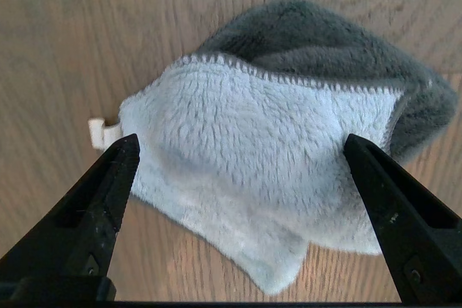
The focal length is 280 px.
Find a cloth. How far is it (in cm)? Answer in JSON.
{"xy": [245, 171], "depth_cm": 11.1}
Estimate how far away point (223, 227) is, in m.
0.171
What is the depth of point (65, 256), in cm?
6.3
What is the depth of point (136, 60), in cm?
14.7
